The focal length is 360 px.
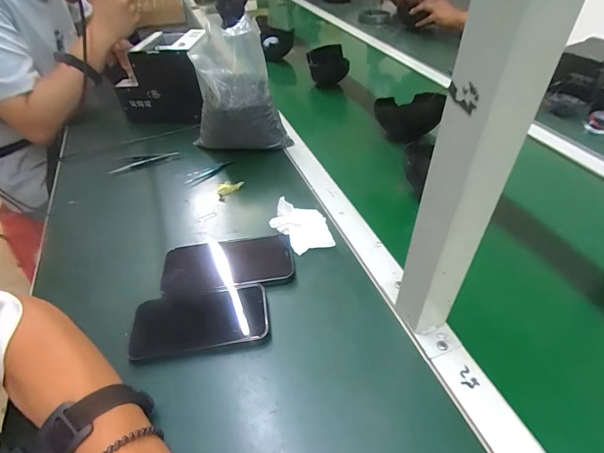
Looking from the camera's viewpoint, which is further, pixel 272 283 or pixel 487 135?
pixel 272 283

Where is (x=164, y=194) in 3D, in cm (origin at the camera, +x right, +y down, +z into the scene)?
(-22.1, -5.2, 58.0)

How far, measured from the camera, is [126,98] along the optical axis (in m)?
0.75

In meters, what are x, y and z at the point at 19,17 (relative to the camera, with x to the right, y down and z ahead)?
(-0.578, -0.428, 0.736)

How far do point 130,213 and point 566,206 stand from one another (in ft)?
2.54

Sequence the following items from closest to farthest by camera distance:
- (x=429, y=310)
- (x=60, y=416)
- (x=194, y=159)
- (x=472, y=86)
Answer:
(x=472, y=86) → (x=60, y=416) → (x=429, y=310) → (x=194, y=159)

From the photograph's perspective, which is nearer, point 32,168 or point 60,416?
point 60,416

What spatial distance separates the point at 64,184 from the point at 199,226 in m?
0.30

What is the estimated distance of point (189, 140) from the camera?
0.71 metres

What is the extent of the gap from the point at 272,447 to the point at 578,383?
1.038ft

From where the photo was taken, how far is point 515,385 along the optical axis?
0.40m

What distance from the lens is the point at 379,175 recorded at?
618mm

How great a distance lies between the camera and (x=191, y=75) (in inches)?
27.11

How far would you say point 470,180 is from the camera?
0.26 metres

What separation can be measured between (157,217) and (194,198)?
0.06 meters

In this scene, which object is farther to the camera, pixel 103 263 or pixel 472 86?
pixel 103 263

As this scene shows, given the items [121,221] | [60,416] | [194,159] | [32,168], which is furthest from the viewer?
[32,168]

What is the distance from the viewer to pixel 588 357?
0.37 meters

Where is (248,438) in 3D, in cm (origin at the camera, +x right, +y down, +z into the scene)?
(-4.7, 18.6, 31.6)

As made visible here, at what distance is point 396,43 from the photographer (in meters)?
1.24

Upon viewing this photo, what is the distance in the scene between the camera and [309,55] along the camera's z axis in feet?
2.74

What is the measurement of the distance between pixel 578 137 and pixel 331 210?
54.9cm

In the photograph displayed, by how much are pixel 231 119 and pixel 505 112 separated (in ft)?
1.54
